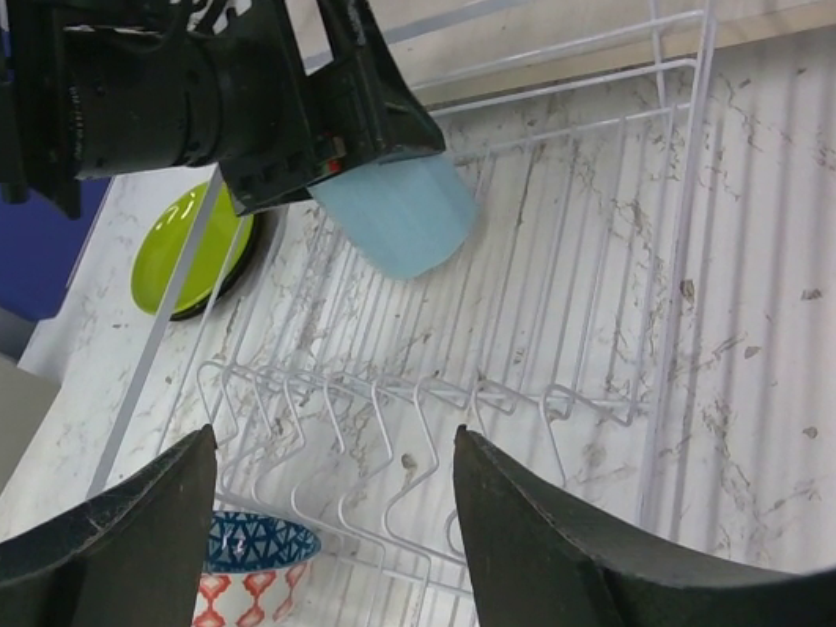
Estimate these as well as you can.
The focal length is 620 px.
What is the projected distance from the fingertips to the dish rack at pixel <336, 375> along the approach direction, in cm? Answer in a sentence.
Answer:
The dish rack at pixel <336, 375> is 20.2 cm ahead.
What is the projected distance from the fingertips to the patterned bowl at pixel <247, 602> along the approach direction, in cm? Answer in a sentence.
Answer:
The patterned bowl at pixel <247, 602> is 2.4 cm ahead.
What is the projected distance from the fingertips to the light blue cup at pixel <410, 210> along the approach direction, in cm? Answer in a sentence.
Answer:
The light blue cup at pixel <410, 210> is 22.3 cm ahead.
My fingers vs the light blue cup at pixel <410, 210>: how far apart, left to right, in cm? Tell me briefly.
Answer:
About 4.4 cm to the right, I think.
